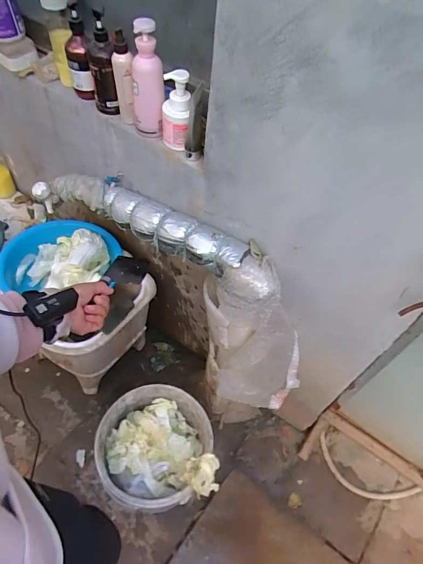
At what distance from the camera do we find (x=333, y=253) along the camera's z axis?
748 mm

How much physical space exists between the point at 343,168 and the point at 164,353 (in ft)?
3.551

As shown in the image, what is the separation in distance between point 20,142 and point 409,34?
1.091 m

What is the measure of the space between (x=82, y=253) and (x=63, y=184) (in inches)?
7.47

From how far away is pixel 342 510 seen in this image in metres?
1.251

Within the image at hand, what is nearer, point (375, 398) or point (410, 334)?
point (410, 334)

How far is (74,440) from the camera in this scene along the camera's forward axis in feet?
4.332

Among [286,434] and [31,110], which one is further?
[286,434]

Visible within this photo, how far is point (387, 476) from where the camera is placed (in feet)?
4.246

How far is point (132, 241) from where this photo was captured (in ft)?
4.062

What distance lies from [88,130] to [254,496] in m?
1.226

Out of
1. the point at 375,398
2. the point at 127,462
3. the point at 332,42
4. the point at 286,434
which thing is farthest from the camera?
the point at 286,434

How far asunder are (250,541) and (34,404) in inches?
33.98

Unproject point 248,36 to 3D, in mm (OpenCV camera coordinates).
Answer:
(56, -364, 568)

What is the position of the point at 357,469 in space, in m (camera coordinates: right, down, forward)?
(0.497, 0.640, 1.303)

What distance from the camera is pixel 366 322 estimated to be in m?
0.804

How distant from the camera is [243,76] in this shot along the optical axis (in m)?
0.613

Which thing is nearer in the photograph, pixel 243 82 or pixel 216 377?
pixel 243 82

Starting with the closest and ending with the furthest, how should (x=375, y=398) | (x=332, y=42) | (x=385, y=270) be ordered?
(x=332, y=42), (x=385, y=270), (x=375, y=398)

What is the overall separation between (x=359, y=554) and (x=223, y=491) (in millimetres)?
456

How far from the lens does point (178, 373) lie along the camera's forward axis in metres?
1.478

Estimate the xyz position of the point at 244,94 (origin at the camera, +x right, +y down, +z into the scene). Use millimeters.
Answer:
(53, -306, 624)

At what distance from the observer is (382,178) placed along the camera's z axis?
1.963ft
